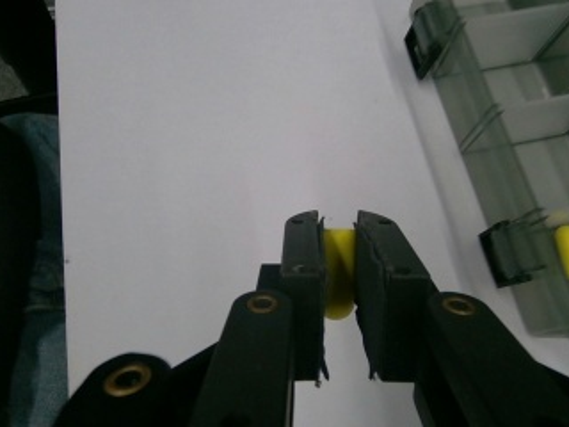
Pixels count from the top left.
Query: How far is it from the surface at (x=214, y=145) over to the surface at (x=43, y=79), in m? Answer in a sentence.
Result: distance from the surface at (x=214, y=145) to the surface at (x=43, y=79) is roughly 0.350 m
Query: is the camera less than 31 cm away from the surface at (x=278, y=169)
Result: yes
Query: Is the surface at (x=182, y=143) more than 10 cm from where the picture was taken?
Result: yes
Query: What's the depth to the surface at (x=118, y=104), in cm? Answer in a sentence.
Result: The depth of the surface at (x=118, y=104) is 21.7 cm.
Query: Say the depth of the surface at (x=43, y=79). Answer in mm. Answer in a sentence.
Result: The estimated depth of the surface at (x=43, y=79) from the camera is 442 mm.
